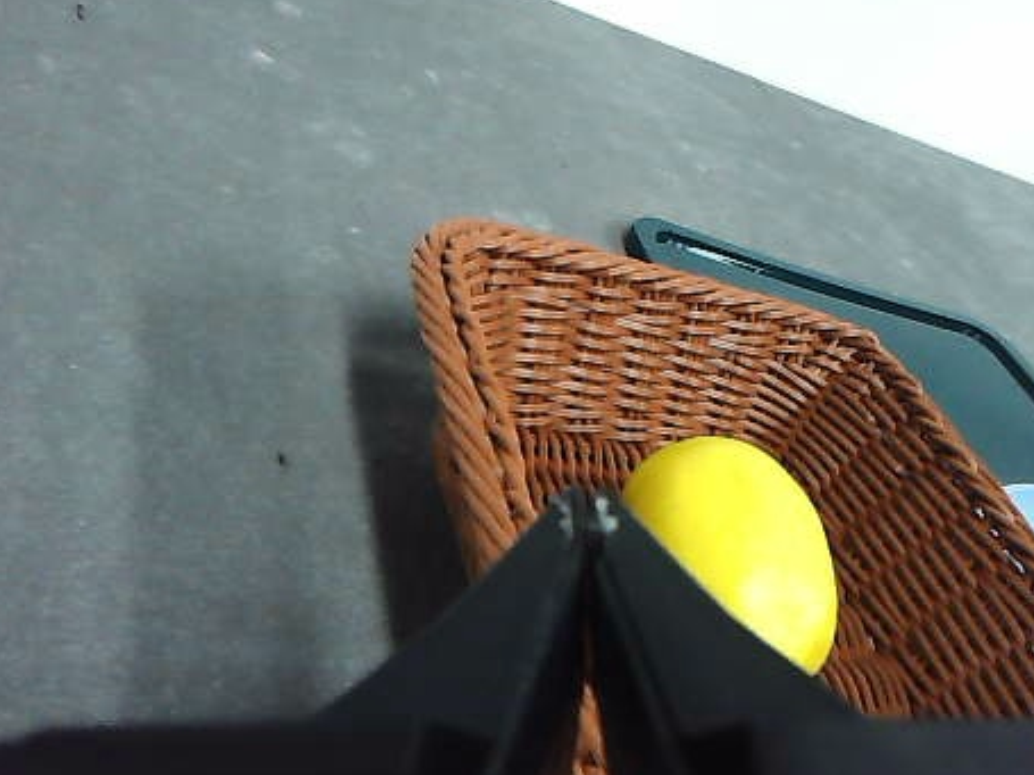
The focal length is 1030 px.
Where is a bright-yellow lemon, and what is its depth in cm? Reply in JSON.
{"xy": [741, 544], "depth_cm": 25.1}
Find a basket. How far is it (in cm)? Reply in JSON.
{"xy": [594, 339], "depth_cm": 34.1}
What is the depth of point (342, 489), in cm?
29.2
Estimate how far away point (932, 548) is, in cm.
33.4
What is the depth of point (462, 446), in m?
0.234
